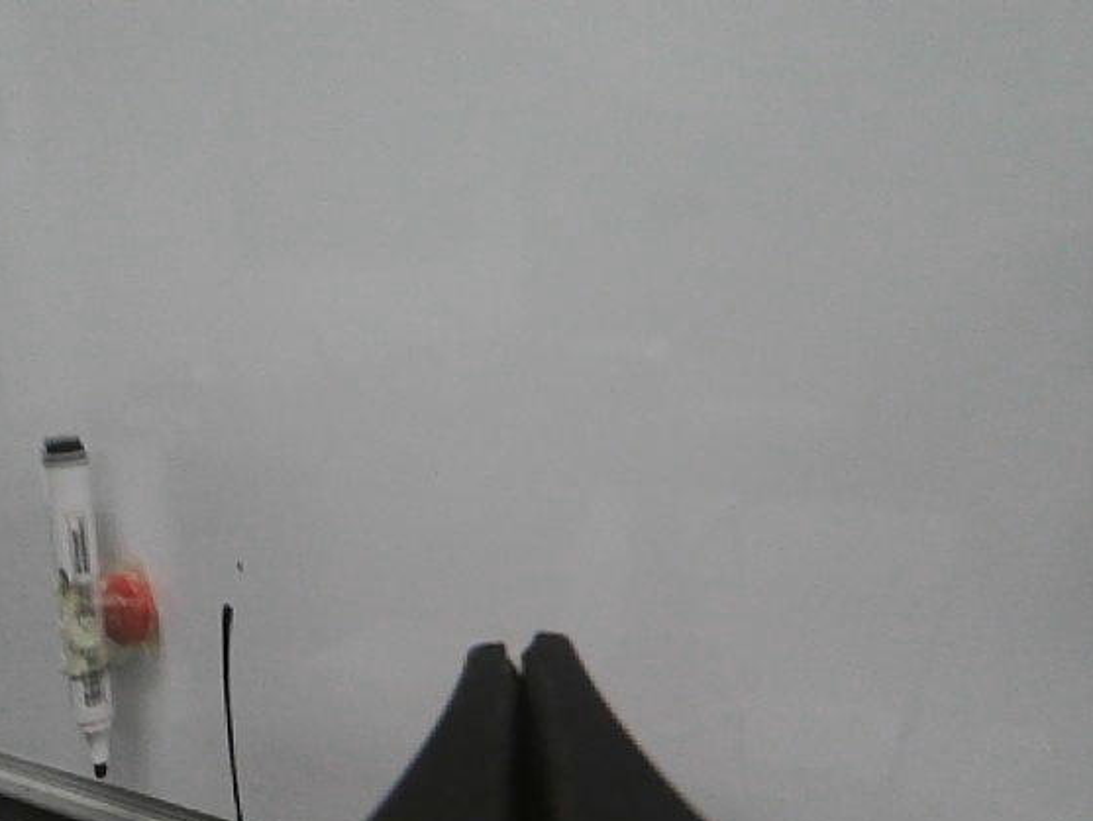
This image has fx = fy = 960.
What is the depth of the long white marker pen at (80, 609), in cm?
37.9
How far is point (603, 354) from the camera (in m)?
0.270
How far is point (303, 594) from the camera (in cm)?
33.8
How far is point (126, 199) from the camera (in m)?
0.349
